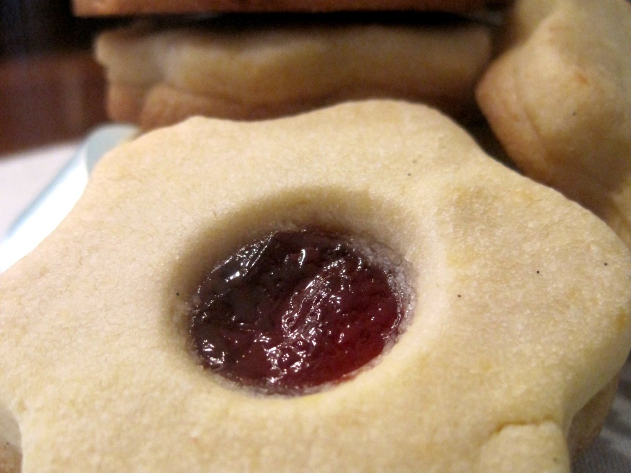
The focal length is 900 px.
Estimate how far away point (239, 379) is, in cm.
7.8
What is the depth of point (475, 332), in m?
0.08
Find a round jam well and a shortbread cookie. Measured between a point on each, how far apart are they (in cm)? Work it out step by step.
Round jam well: pixel (294, 311), depth: about 8.2 cm
Shortbread cookie: pixel (285, 67), depth: about 10.4 cm
Difference across the image: about 2.7 cm
Depth difference = 10.4 - 8.2 = 2.2 cm
Straight-line distance = sqrt(difference across the image^2 + depth difference^2) = sqrt(2.7^2 + 2.2^2) = 3.5 cm
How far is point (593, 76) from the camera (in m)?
0.09
